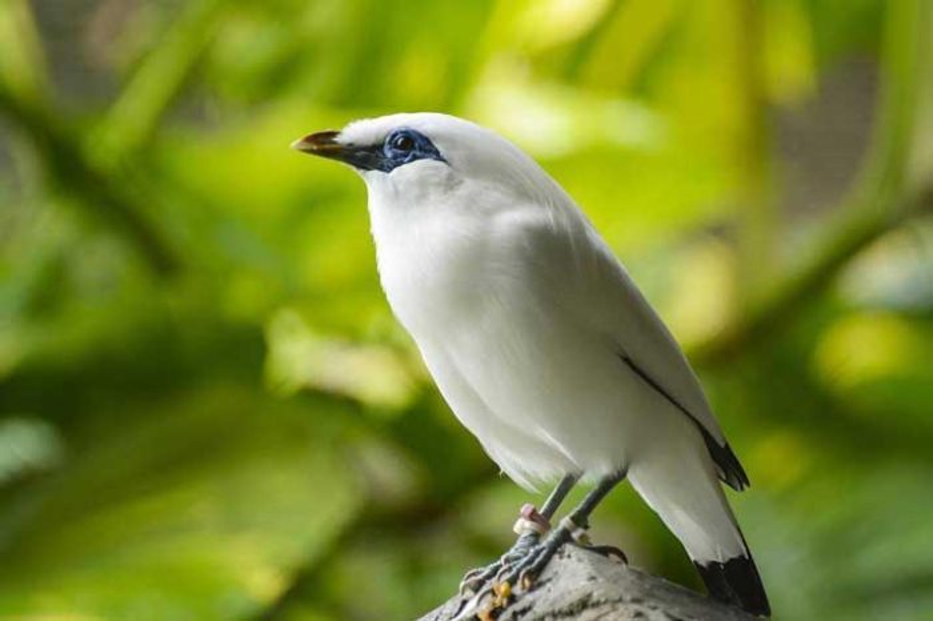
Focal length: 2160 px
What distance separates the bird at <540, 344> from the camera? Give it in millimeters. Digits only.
774

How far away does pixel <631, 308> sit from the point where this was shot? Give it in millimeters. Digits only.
801

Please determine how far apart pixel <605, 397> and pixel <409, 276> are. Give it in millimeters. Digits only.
88

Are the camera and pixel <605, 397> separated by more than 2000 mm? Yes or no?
no

